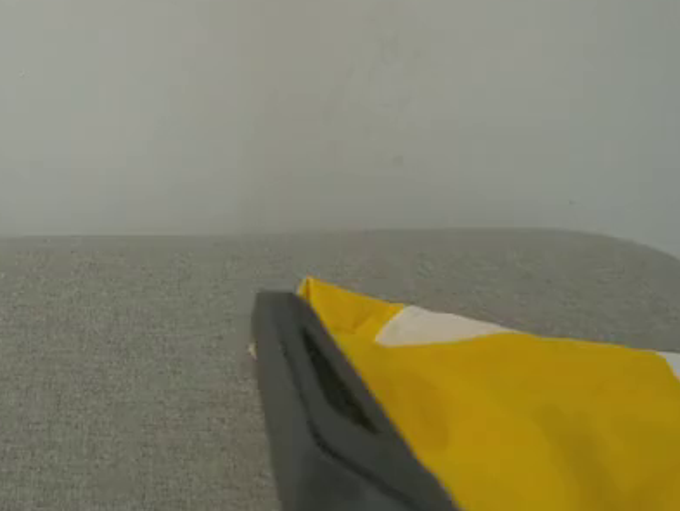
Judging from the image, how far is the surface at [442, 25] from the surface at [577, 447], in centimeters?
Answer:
33.4 cm
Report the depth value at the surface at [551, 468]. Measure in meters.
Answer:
0.270 m
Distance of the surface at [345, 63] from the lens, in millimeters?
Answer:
551 mm
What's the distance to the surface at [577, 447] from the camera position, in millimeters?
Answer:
283 mm
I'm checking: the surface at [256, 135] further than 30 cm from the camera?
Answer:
Yes
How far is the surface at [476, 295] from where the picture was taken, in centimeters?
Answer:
42.8 cm
